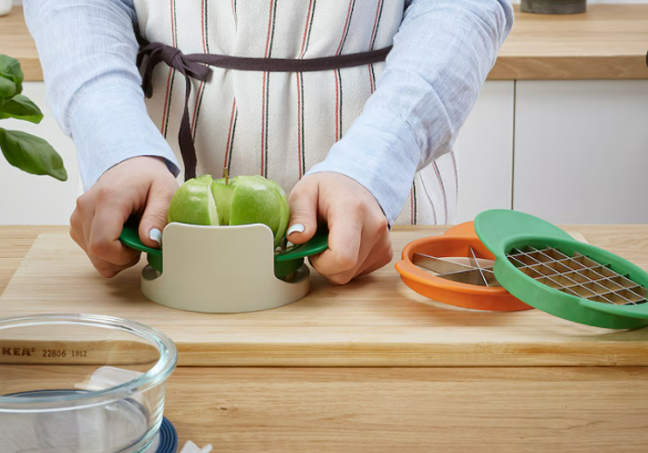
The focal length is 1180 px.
d(the green apple at 232,202, the brown apron tie at 235,64) (m) = 0.26
direct distance the apple slicer at 223,268–pixel 395,6 (m) = 0.34
distance from pixel 429,206 to pixel 198,364 (m) = 0.39
more remote of the brown apron tie and the green apple at 232,202 = brown apron tie
